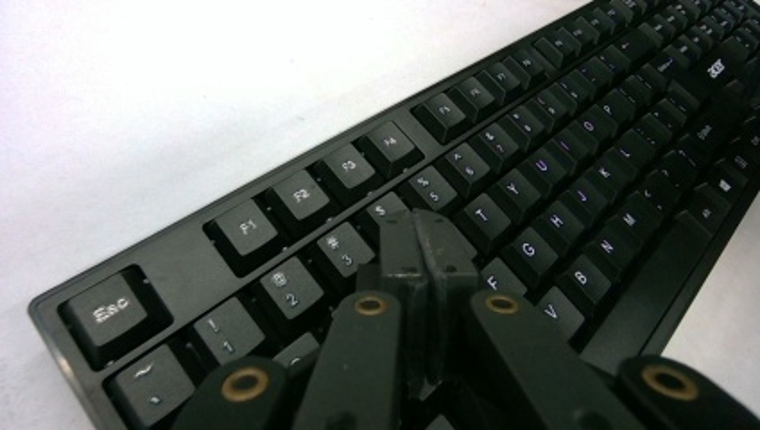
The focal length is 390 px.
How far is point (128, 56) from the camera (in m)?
0.155
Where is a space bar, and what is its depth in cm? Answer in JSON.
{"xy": [621, 335], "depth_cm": 12.7}
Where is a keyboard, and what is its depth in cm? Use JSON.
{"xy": [576, 147], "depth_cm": 15.9}
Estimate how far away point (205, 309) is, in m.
0.102
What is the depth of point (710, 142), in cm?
18.6
